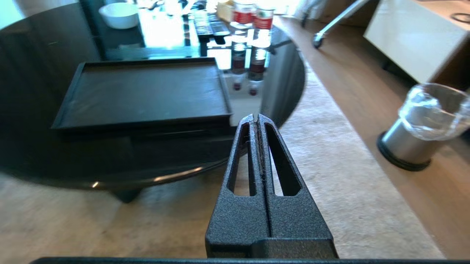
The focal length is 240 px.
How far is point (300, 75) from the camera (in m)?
0.673
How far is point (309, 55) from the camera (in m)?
1.656
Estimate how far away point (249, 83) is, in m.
0.633
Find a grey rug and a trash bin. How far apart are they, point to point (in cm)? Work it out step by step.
Grey rug: pixel (59, 222), depth ≈ 78.4 cm
Trash bin: pixel (433, 121), depth ≈ 84.4 cm
Offset in the image plane ≈ 131.9 cm
Depth offset = 84.4 - 78.4 = 6.0 cm
Distance = √(offset in the image plane² + depth offset²) = √(131.9² + 6.0²) = 132.0 cm
